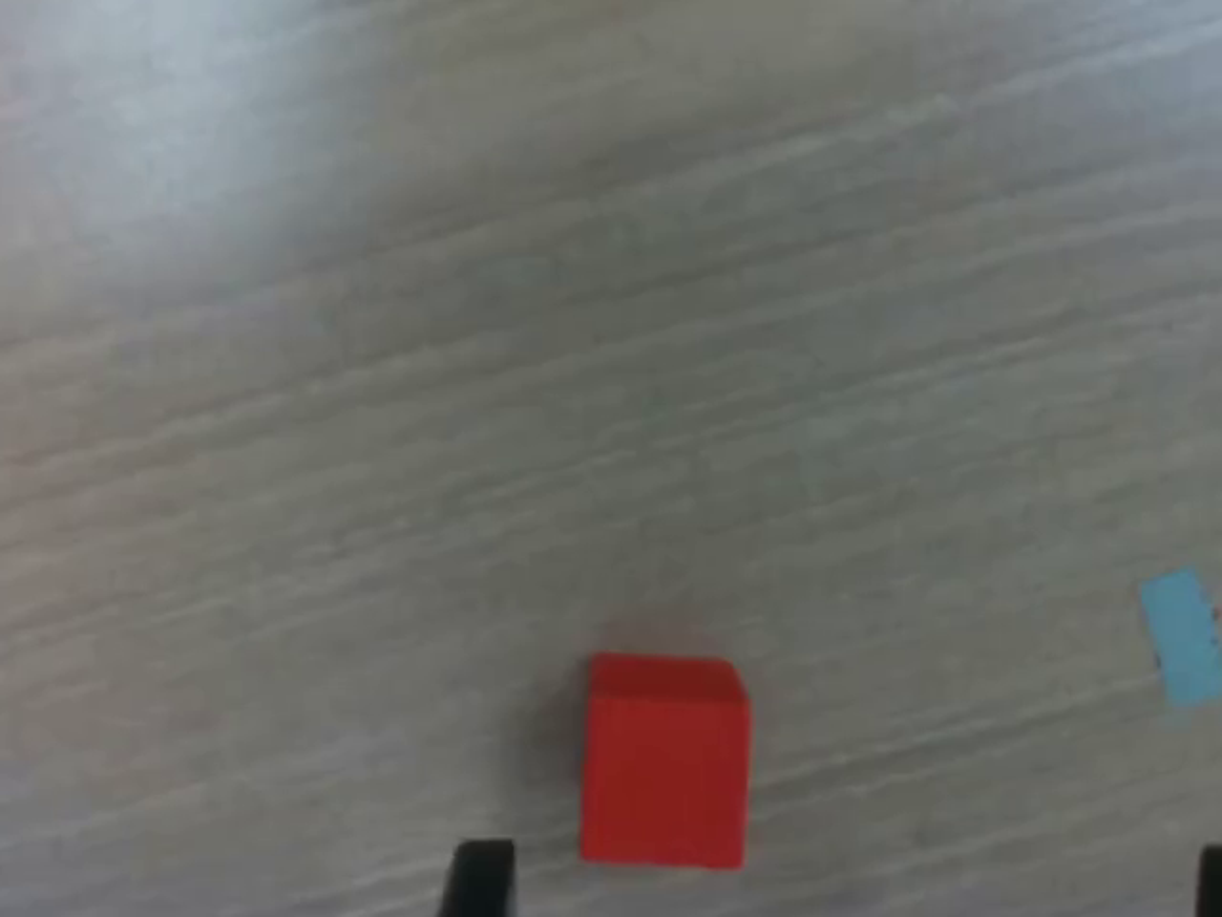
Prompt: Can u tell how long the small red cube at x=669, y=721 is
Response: 1.3 inches

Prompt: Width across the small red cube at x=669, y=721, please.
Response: 1.0 inches

